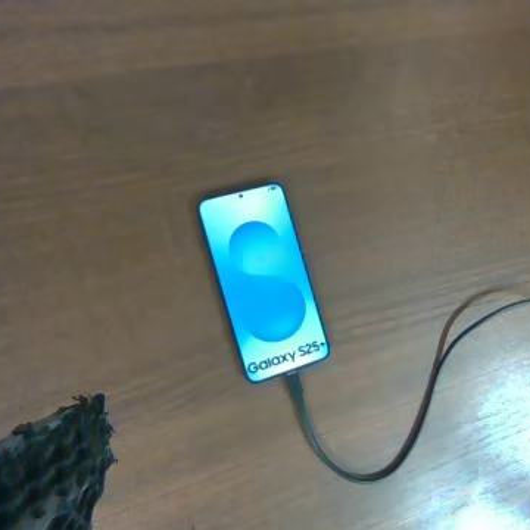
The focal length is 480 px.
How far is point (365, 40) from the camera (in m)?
0.457
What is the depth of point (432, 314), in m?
0.458
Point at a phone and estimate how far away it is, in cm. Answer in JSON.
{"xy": [273, 314], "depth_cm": 40.3}
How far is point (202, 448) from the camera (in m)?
0.385
